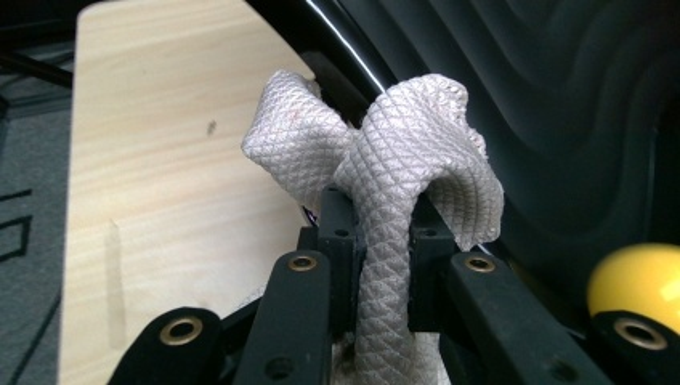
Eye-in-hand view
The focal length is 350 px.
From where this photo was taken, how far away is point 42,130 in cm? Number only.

108.7

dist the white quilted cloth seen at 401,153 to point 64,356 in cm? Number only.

23.7

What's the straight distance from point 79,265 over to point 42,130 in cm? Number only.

117.3

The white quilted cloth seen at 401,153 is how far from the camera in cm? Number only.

8.5

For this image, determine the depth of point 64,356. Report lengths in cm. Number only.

20.3

